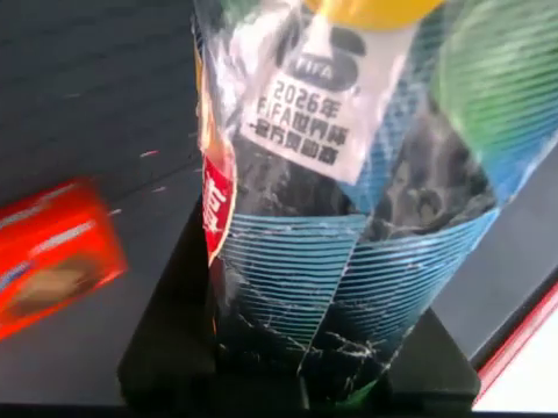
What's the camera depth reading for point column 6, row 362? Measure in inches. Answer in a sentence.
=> The z-distance from the camera to point column 6, row 362 is 11.0 in.
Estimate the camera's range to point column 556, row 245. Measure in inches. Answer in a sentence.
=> The depth of point column 556, row 245 is 18.0 in.
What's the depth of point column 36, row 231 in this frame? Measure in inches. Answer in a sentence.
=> Seen from the camera, point column 36, row 231 lies at a depth of 10.0 in.
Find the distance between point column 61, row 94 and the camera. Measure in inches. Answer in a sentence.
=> The depth of point column 61, row 94 is 9.6 in.
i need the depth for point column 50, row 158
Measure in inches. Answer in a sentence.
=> The camera is separated from point column 50, row 158 by 10.5 in.
